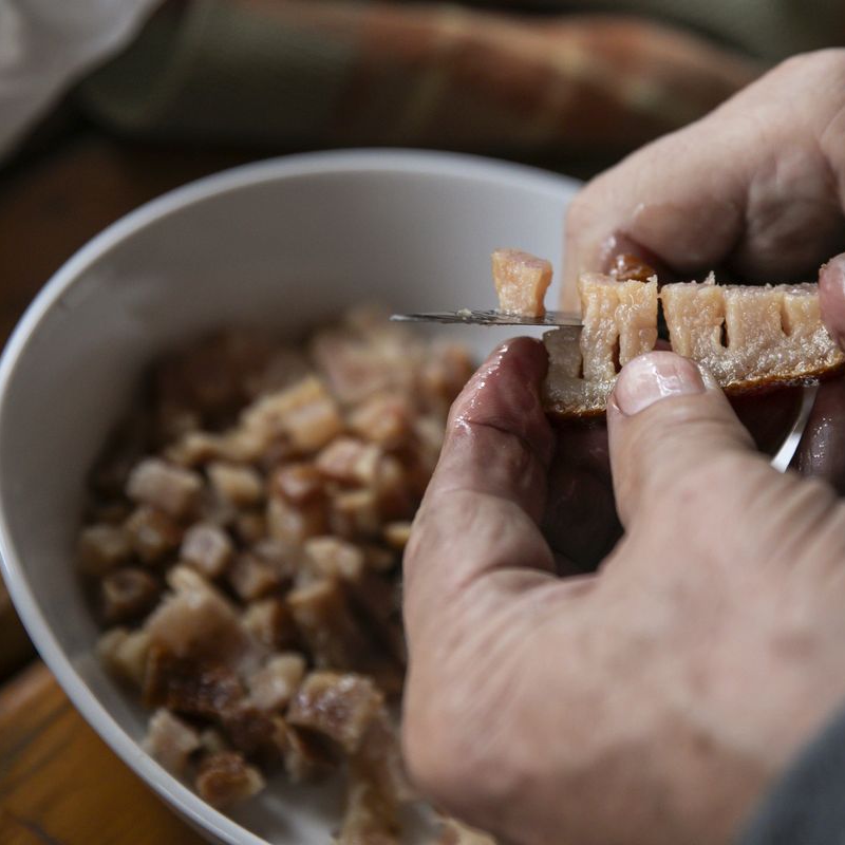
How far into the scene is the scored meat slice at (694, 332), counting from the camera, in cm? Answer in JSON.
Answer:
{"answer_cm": 41.1}
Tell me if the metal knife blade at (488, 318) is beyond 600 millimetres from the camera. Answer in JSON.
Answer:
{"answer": false}
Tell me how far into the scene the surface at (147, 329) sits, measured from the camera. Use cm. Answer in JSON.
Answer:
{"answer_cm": 52.6}
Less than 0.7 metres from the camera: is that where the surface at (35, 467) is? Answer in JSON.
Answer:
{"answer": true}
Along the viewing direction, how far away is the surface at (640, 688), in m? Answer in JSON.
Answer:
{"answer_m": 0.324}
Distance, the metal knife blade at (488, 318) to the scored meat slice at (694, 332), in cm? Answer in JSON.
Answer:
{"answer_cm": 4.8}
